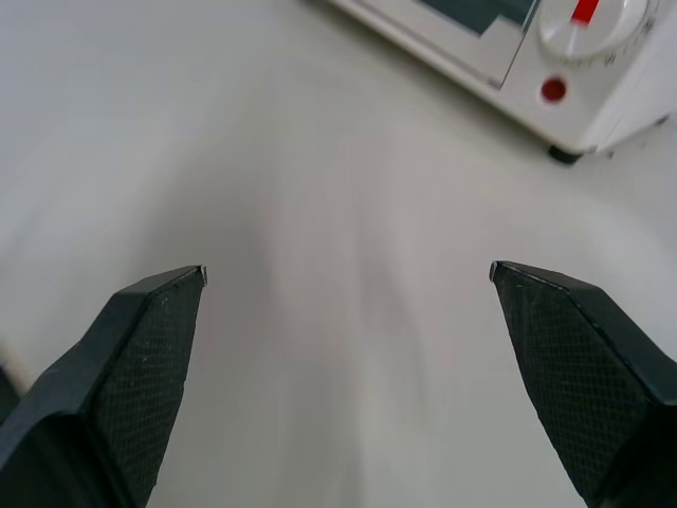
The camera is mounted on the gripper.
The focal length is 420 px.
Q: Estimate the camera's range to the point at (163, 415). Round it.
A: 7 centimetres
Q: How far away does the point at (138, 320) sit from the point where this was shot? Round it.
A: 7 centimetres
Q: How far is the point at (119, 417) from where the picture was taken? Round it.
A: 6 centimetres
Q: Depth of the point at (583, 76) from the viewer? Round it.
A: 20 centimetres
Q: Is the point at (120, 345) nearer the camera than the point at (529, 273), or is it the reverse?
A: the point at (120, 345)
